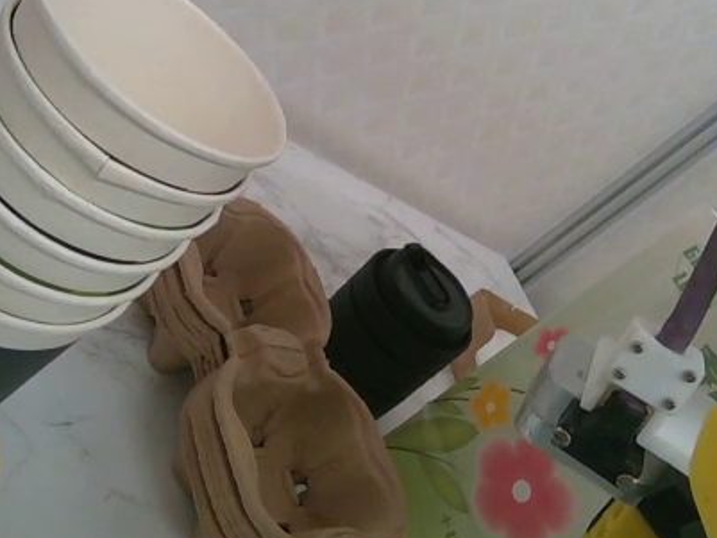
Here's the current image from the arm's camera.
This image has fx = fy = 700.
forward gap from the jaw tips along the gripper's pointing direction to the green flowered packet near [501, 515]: 19.4 cm.
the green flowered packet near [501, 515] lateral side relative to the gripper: Right.
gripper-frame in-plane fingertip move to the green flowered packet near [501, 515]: Right: 8.9 cm, down: 27.0 cm.
